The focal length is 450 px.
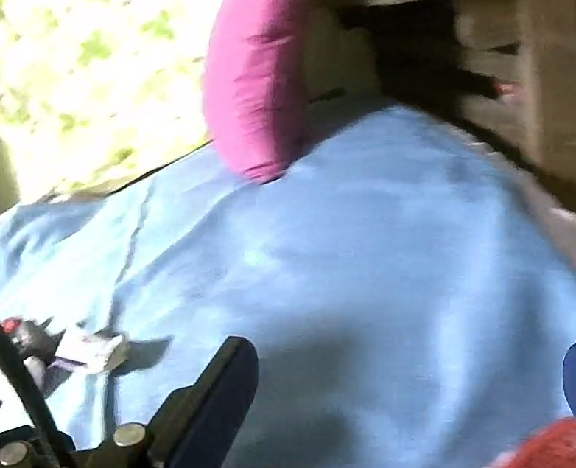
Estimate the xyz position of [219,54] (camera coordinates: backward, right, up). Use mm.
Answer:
(-648, -114, 267)

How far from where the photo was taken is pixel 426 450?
0.267 metres

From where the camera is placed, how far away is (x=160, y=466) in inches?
2.98

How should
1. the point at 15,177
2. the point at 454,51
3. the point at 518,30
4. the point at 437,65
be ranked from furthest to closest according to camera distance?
the point at 15,177 > the point at 437,65 > the point at 454,51 > the point at 518,30

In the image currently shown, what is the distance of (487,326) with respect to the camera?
0.960ft

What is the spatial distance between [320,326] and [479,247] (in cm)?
14.6

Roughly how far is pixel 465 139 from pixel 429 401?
0.407 metres

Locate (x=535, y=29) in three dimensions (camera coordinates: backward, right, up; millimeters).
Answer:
(-499, 319, 279)

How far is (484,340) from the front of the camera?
0.288m

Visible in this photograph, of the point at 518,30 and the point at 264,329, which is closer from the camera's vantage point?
the point at 264,329

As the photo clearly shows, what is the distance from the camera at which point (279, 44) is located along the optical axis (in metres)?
0.580

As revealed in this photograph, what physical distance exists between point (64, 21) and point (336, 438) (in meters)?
1.255

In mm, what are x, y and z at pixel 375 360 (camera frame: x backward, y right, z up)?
(-320, 61, -93)

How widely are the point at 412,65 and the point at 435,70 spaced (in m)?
0.103

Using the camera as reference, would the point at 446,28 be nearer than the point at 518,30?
No

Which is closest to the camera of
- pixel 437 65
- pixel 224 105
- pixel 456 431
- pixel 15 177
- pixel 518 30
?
pixel 456 431

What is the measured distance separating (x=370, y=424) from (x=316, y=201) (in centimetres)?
30.8

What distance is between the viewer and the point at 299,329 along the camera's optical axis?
372 mm

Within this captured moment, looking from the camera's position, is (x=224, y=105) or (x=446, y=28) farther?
(x=446, y=28)

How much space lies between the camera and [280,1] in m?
0.542

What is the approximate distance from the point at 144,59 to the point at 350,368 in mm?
1070

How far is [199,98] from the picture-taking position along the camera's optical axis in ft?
3.553

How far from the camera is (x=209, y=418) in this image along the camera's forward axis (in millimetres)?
94
